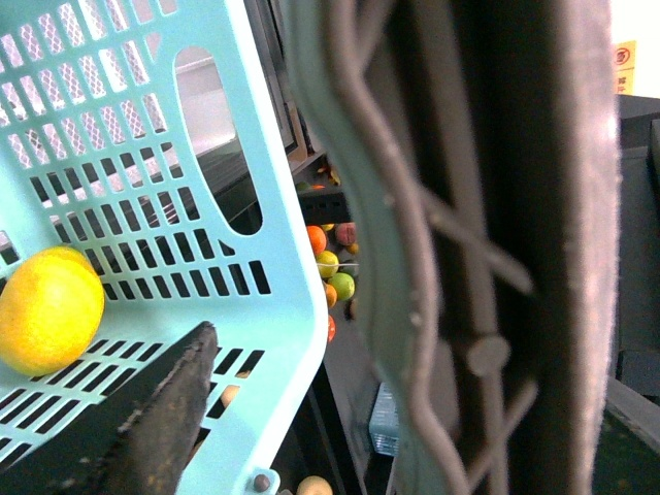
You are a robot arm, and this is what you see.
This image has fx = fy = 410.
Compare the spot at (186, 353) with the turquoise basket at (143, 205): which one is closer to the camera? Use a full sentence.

The nearer to the camera, of the spot at (186, 353) and the turquoise basket at (143, 205), is the spot at (186, 353).

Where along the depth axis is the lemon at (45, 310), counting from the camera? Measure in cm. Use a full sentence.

Relative to the camera, the lemon at (45, 310) sits at a depth of 24.5 cm.

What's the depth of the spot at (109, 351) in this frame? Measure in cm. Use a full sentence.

From the lens, the spot at (109, 351) is about 27.6 cm away.

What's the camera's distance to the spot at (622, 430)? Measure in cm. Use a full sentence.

The distance from the camera to the spot at (622, 430) is 7.0 cm.

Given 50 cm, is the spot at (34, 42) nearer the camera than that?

yes

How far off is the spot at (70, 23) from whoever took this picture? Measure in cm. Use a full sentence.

The spot at (70, 23) has a depth from the camera of 21.9 cm.

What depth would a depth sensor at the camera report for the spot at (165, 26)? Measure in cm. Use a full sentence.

The estimated depth of the spot at (165, 26) from the camera is 20.8 cm.

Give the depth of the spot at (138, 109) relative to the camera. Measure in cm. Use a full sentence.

The distance from the camera to the spot at (138, 109) is 22.9 cm.

